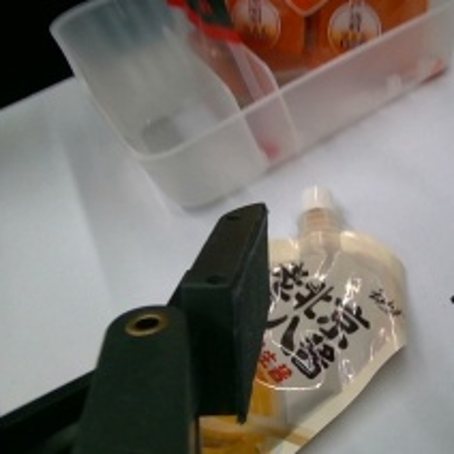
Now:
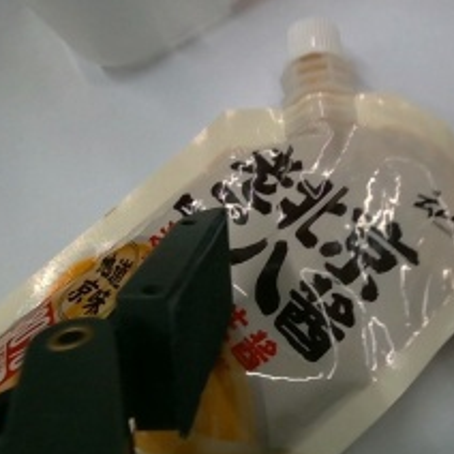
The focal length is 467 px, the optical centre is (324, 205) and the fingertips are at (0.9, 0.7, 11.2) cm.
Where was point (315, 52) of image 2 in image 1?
[318, 207]
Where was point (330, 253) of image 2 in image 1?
[322, 322]
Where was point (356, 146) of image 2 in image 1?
[339, 263]
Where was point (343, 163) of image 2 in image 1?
[332, 272]
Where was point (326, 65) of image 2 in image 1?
[324, 215]
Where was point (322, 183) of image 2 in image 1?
[319, 283]
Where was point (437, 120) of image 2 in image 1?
[387, 248]
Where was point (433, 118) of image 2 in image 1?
[384, 247]
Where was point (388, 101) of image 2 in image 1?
[359, 237]
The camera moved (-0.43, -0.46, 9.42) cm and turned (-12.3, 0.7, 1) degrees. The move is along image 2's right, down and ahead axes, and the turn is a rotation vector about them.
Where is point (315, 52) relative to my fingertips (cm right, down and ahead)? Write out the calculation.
Same point in image 1: (318, 207)
Lens distortion: small
Without the rotation = (318, 207) rotated by (12.3, -0.7, -1) degrees = (311, 105)
Disparity in y = 105 - 52 = 53 px
Pixels from centre = 105 - 205 = -100 px
Depth = (focal length * move down - pixels from centre * move ahead) / disparity = (467 * (-0.46) - (-100) * 9.42) / 53 = (-214.82 - (-942)) / 53 = 727.18 / 53 = 13.7 cm
Right of the camera = (x - centre x) * depth / focal length = (315 - 324) * 13.7 / 467 = -0.3 cm
Down from the camera = (y - centre y) * depth / focal length = (52 - 205) * 13.7 / 467 = -4.5 cm
Offset = (right, down, depth) - fingertips = (-0.3, -4.5, 13.7) - (0.9, 0.7, 11.2) = (-1.2, -5.2, 2.5) cm
Between the fingers? no
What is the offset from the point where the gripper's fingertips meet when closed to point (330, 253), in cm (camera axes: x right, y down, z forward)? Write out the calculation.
Same point in image 1: (322, 322)
Lens distortion: small
Without the rotation = (322, 322) rotated by (12.3, -0.7, -1) degrees = (318, 219)
Disparity in y = 219 - 253 = -34 px
Pixels from centre = 219 - 205 = 14 px
Depth = (focal length * move down - pixels from centre * move ahead) / disparity = (467 * (-0.46) - 14 * 9.42) / (-34) = (-214.82 - 131.88) / (-34) = -346.7 / (-34) = 10.2 cm
Right of the camera = (x - centre x) * depth / focal length = (330 - 324) * 10.2 / 467 = 0.1 cm
Down from the camera = (y - centre y) * depth / focal length = (253 - 205) * 10.2 / 467 = 1.0 cm
Offset = (right, down, depth) - fingertips = (0.1, 1.0, 10.2) - (0.9, 0.7, 11.2) = (-0.8, 0.3, -1.0) cm
Between the fingers? yes
